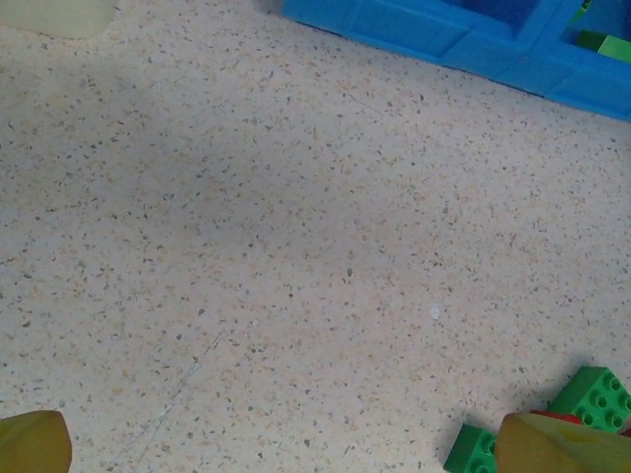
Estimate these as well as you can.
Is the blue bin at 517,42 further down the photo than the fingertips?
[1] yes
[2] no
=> 2
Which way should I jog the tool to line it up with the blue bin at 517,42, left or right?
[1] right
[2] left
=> 1
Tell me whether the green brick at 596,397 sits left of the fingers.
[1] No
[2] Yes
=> 1
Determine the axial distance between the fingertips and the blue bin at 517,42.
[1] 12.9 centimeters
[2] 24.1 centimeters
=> 2
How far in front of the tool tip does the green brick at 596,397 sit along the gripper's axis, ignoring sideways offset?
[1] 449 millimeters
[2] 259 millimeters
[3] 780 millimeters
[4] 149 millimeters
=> 4
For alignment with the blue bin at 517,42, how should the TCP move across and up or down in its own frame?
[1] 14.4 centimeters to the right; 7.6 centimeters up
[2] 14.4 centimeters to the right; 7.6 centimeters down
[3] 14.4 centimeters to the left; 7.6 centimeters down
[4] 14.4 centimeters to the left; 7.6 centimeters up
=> 1
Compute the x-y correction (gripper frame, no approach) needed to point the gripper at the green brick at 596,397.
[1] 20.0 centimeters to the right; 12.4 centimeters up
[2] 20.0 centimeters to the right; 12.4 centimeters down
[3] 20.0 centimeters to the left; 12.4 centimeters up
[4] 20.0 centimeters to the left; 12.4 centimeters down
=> 2
